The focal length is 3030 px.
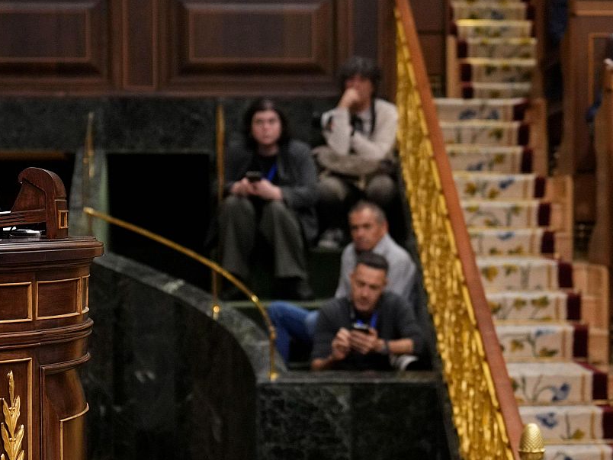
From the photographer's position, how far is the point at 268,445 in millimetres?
9440

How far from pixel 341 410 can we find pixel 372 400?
0.35ft

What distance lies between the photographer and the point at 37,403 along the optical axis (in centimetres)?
483

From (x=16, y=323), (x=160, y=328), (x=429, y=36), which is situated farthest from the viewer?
(x=429, y=36)

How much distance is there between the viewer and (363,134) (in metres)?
12.1

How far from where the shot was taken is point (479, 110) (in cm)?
1396

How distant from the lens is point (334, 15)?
1359cm

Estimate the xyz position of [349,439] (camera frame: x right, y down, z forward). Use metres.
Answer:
(0.13, 0.65, 9.45)

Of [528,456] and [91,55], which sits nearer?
[528,456]

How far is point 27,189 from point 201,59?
799 cm

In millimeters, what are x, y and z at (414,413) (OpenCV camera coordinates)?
(337, 572, 9472)

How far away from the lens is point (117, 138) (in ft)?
44.0

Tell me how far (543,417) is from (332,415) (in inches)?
35.7

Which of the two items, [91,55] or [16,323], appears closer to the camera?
[16,323]

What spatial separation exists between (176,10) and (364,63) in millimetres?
1488

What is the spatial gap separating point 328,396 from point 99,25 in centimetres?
441

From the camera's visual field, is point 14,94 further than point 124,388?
Yes

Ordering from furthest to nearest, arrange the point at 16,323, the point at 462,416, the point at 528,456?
the point at 462,416
the point at 528,456
the point at 16,323

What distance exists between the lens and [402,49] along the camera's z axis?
41.9ft

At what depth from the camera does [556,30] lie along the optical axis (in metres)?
13.9

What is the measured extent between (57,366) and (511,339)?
238 inches

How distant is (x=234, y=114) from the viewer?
13411 mm

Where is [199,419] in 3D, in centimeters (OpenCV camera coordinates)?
(-37, 65, 1047)
